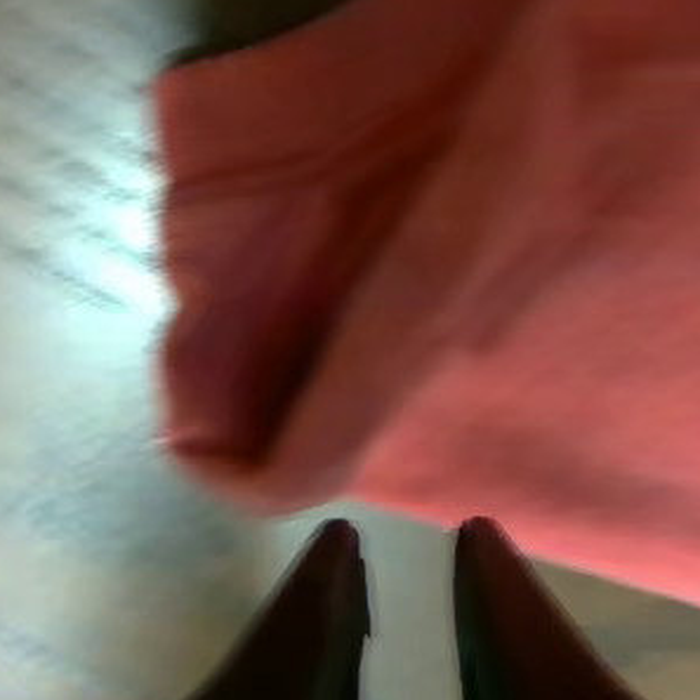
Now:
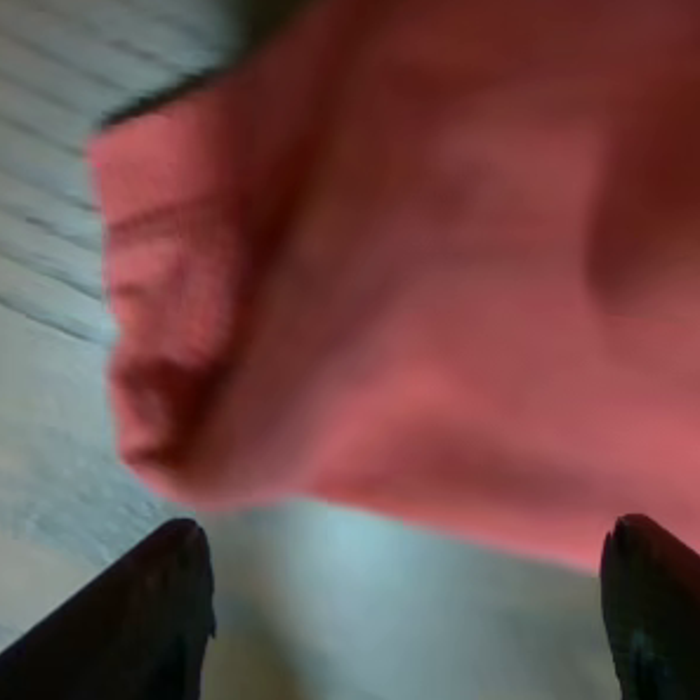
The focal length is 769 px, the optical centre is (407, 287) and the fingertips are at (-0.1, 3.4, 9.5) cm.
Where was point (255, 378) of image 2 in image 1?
[336, 369]
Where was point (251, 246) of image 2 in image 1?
[337, 216]
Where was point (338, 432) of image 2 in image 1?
[400, 428]
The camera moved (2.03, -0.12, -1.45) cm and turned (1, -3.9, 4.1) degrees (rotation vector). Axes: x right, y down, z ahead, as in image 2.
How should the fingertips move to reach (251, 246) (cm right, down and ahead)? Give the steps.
In image 1: (337, 216)
Lens distortion: small
Without the rotation = (337, 216) rotated by (-1, 3.9, -4.1) degrees = (385, 233)
Disparity in x = 385 - 251 = 134 px
Pixels from centre = 385 - 407 = -22 px
Depth = (focal length * move right - pixels from centre * move ahead) / disparity = (769 * 2.03 - (-22) * (-1.45)) / 134 = (1561.07 - 31.9) / 134 = 1529.17 / 134 = 11.4 cm
Right of the camera = (x - centre x) * depth / focal length = (251 - 407) * 11.4 / 769 = -2.3 cm
Down from the camera = (y - centre y) * depth / focal length = (246 - 287) * 11.4 / 769 = -0.6 cm
From the fingertips = (right, down, depth) - fingertips = (-2.3, -0.6, 11.4) - (-0.1, 3.4, 9.5) = (-2.2, -4.0, 1.9) cm
Between the fingers? no
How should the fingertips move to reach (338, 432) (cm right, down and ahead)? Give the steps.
In image 1: (400, 428)
Lens distortion: small
Without the rotation = (400, 428) rotated by (-1, 3.9, -4.1) degrees = (463, 440)
Disparity in x = 463 - 338 = 125 px
Pixels from centre = 463 - 407 = 56 px
Depth = (focal length * move right - pixels from centre * move ahead) / disparity = (769 * 2.03 - 56 * (-1.45)) / 125 = (1561.07 - (-81.2)) / 125 = 1642.27 / 125 = 13.1 cm
Right of the camera = (x - centre x) * depth / focal length = (338 - 407) * 13.1 / 769 = -1.2 cm
Down from the camera = (y - centre y) * depth / focal length = (432 - 287) * 13.1 / 769 = 2.5 cm
From the fingertips = (right, down, depth) - fingertips = (-1.2, 2.5, 13.1) - (-0.1, 3.4, 9.5) = (-1.1, -0.9, 3.6) cm
Between the fingers? no
